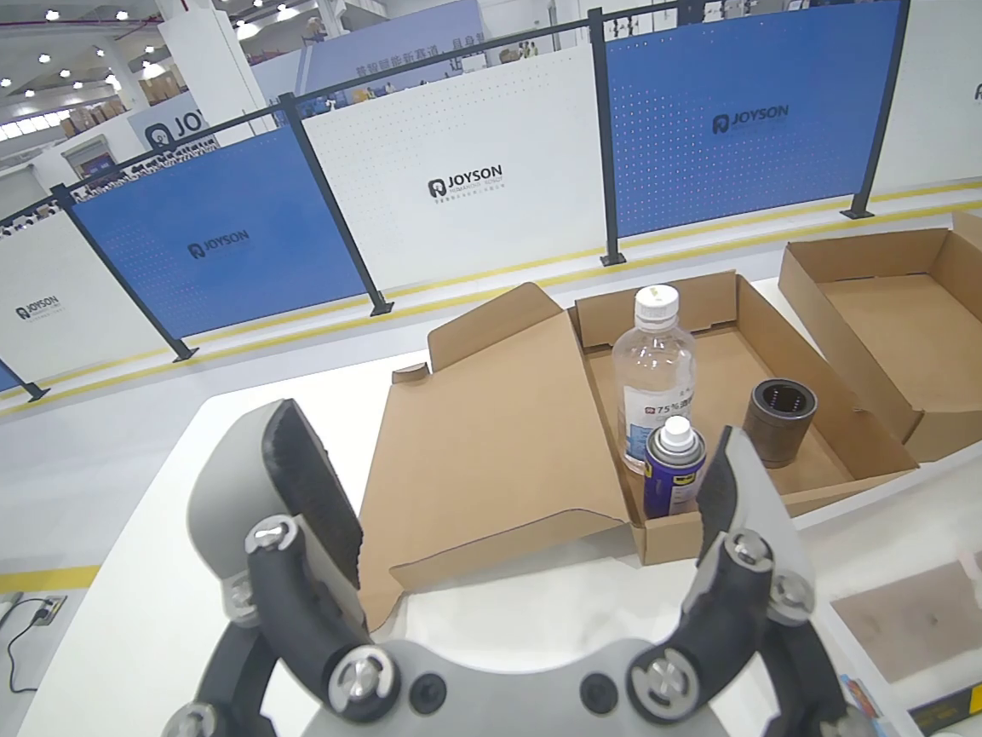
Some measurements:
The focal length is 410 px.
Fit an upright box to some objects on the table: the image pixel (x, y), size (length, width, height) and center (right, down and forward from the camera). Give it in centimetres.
- open cardboard box: [492, 452], [33.7, 25.5, 8.7], [-2.1, 5.7, 43.5] cm

